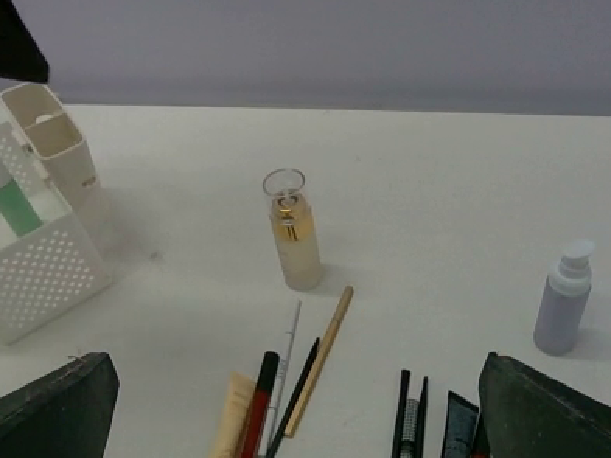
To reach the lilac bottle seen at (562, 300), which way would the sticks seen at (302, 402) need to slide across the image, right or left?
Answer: right
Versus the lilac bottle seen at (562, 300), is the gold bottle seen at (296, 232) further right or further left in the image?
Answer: left
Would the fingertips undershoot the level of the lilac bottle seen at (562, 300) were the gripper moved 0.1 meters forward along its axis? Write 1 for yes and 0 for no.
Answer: 1
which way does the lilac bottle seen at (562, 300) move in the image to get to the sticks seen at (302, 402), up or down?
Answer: down
